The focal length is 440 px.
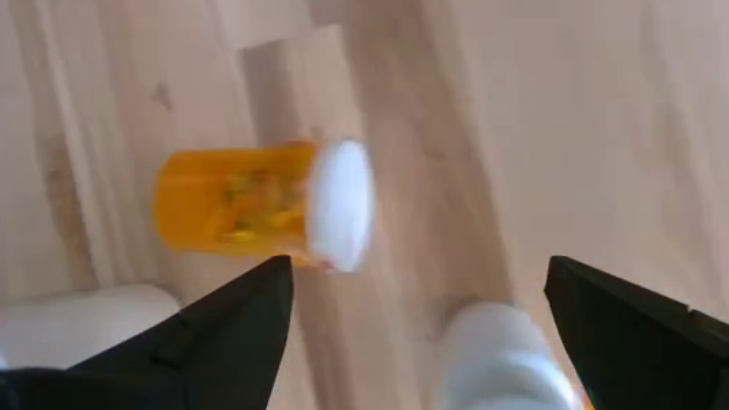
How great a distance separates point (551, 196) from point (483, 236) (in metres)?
0.030

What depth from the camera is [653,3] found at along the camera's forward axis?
0.507ft

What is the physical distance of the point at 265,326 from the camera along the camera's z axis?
0.288 ft

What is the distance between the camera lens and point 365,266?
0.180m

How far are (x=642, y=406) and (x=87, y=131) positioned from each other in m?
0.224

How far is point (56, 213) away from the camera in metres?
0.206

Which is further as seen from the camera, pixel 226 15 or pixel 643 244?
pixel 226 15

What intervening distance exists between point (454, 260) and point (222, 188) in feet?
0.299

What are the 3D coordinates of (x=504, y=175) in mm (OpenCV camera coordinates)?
(54, -12, 168)

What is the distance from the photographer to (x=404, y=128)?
0.174 metres

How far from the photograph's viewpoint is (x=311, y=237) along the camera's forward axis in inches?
5.43

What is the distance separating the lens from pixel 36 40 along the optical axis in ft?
0.670

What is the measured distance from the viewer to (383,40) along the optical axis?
0.572 ft

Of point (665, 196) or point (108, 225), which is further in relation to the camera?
point (108, 225)

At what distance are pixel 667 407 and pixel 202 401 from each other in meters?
0.071

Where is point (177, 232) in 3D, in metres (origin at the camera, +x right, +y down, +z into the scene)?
(-0.067, 0.010, 0.161)

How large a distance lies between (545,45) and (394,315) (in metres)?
0.120

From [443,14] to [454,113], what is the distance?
0.039 m

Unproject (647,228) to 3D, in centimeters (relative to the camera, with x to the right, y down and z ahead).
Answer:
(10.6, 0.9, 15.9)

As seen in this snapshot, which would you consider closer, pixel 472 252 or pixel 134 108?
pixel 472 252

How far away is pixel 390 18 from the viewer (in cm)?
17.3
